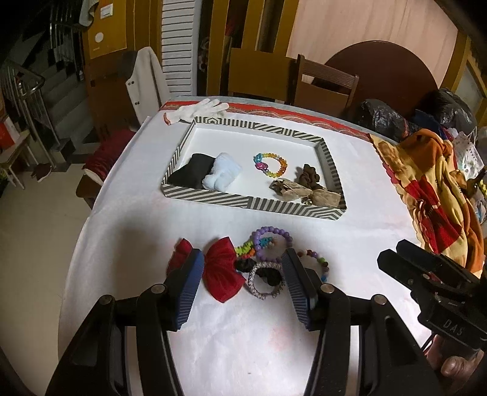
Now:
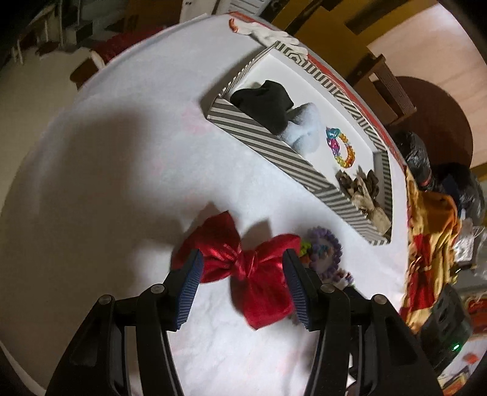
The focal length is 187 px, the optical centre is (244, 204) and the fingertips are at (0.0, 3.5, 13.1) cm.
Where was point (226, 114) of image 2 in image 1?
[171, 190]
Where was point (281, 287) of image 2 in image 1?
[231, 272]
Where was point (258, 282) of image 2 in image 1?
[212, 271]
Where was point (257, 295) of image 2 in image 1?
[214, 280]
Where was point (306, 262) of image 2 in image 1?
[253, 254]
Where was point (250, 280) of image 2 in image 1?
[207, 272]
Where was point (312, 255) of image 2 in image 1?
[255, 248]
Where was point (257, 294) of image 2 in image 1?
[214, 278]
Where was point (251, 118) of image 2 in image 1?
[181, 187]
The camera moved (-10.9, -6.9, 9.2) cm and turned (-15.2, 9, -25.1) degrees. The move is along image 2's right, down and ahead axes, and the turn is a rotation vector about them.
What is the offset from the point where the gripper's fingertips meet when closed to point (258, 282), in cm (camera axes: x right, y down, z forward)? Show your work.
In image 1: (212, 271)
Lens distortion: small
With the camera's turn undone = (212, 271) rotated by (15.2, -9, 25.1) degrees = (168, 196)
Parallax in x = 168 - 258 = -90 px
Pixels from centre = 168 - 244 = -76 px
Depth = (focal length * move right - pixels from centre * move ahead) / parallax = (187 * (-10.9) - (-76) * 9.2) / (-90) = (-2038.3 - (-699.2)) / (-90) = -1339.1 / (-90) = 14.9 cm
Right of the camera ~ 1.2 cm
Down from the camera ~ 6.6 cm
From the fingertips = (right, down, depth) - fingertips = (1.2, 6.6, 14.9) - (0.0, 3.5, 13.1) = (1.2, 3.1, 1.8) cm
Between the fingers? no
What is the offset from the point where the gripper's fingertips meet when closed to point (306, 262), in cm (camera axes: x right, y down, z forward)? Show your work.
In image 1: (253, 254)
Lens distortion: small
With the camera's turn undone = (253, 254) rotated by (15.2, -9, 25.1) degrees = (213, 198)
Parallax in x = 213 - 306 = -93 px
Pixels from centre = 213 - 244 = -31 px
Depth = (focal length * move right - pixels from centre * move ahead) / parallax = (187 * (-10.9) - (-31) * 9.2) / (-93) = (-2038.3 - (-285.2)) / (-93) = -1753.1 / (-93) = 18.9 cm
Right of the camera ~ 6.8 cm
Down from the camera ~ 6.2 cm
From the fingertips = (right, down, depth) - fingertips = (6.8, 6.2, 18.9) - (0.0, 3.5, 13.1) = (6.8, 2.7, 5.8) cm
Between the fingers? no
